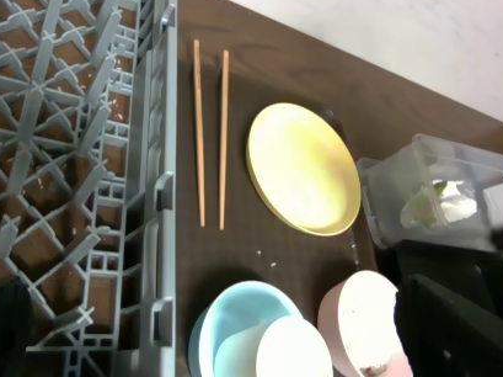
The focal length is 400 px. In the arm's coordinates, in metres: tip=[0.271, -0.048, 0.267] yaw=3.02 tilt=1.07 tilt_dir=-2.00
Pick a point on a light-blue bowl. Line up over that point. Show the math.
Light-blue bowl: at (250, 303)
Going straight down, the gripper lands at: (30, 358)
Error right in the image ≈ 0.182 m
Error up in the image ≈ 0.054 m
Image right, in the arm's axes = (cos(yaw), sin(yaw)) = (cos(3.02), sin(3.02)) = (-0.993, 0.121)
Image up, in the arm's axes = (-sin(yaw), cos(yaw)) = (-0.121, -0.993)
Move = error right × image right + error up × image up = 0.182 × (-0.993, 0.121) + 0.054 × (-0.121, -0.993) = (-0.187, -0.032) m
Target = tip + move = (0.271, -0.048) + (-0.187, -0.032) = (0.084, -0.080) m
Length of the move = √((-0.187)² + (-0.032)²) = 0.190 m
Lined up before the move (within 0.02 m)? 0.190 ≥ 0.02, so no
